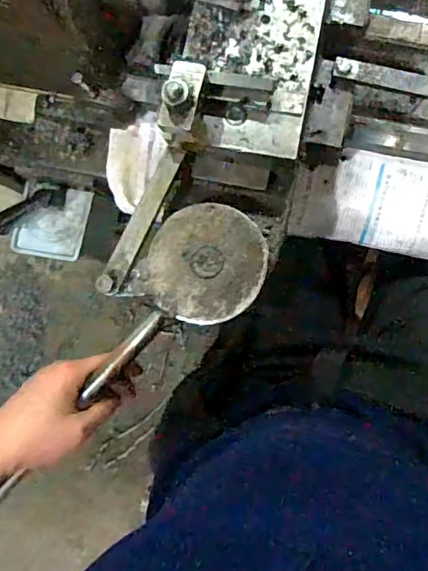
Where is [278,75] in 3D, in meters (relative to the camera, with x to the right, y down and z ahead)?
(0.055, -0.181, 0.412)

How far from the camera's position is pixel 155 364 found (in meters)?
1.357

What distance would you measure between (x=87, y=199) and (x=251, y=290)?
35.5 centimetres

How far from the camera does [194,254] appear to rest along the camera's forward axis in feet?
1.464

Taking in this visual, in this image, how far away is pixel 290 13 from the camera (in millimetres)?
415

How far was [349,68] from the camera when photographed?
446 millimetres

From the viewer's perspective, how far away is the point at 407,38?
478mm

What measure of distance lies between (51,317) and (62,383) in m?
1.020

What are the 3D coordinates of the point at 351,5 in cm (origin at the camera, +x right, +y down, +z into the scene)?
(13.6, -28.2, 46.2)

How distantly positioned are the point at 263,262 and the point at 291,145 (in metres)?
0.101

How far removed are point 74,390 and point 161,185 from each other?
0.584 feet

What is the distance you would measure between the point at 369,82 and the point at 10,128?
458 mm

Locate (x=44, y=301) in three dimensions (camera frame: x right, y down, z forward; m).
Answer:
(-0.411, 0.022, 1.438)

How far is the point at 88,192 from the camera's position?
2.309ft

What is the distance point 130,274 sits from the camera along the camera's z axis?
17.80 inches

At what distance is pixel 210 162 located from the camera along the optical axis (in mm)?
460

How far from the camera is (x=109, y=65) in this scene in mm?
506

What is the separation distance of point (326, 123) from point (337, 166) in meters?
0.106
